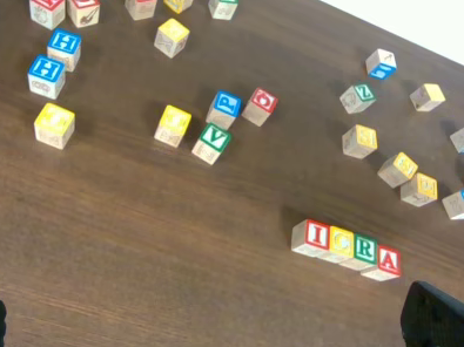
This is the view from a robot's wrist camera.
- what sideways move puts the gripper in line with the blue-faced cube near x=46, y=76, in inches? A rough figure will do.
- I'd say 6 inches left.
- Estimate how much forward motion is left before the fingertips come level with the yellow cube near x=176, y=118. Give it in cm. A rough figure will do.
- 34 centimetres more.
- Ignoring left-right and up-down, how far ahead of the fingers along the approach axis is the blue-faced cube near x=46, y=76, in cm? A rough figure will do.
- Something like 34 centimetres.
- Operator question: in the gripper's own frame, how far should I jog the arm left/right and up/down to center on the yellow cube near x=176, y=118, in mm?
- Shift 17 millimetres left and 54 millimetres down.
